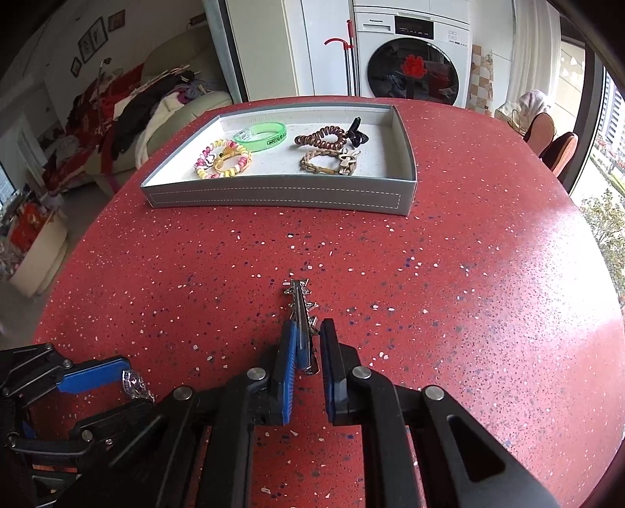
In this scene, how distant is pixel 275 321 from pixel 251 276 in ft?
0.137

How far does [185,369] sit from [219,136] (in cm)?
36.8

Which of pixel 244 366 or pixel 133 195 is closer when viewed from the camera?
pixel 244 366

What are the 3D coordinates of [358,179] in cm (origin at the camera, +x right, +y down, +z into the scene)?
(3.9, -6.5, 16.9)

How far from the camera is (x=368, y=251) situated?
6.83 inches

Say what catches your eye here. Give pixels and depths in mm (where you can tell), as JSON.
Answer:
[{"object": "grey tray", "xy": [273, 195], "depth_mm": 202}, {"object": "brown spiral hair tie", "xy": [320, 136]}, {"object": "washing machine", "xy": [413, 66]}, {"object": "silver spiked hair clip", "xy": [299, 303], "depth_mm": 143}, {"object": "braided bracelet", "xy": [328, 160]}, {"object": "beaded bracelet", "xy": [222, 158]}]

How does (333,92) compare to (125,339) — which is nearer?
(125,339)

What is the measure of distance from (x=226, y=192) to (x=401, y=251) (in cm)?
16.1

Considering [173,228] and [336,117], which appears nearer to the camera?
[173,228]

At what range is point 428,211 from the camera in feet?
0.626

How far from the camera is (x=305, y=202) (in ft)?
0.662

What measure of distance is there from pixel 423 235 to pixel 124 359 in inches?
9.45

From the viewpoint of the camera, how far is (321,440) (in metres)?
0.105

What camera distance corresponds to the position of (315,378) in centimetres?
12.6

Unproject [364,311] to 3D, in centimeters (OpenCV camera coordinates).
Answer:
(3.7, 2.8, 14.7)

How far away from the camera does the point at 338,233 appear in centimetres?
18.7

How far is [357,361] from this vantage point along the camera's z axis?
0.291 ft

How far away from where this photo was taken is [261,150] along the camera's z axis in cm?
27.9
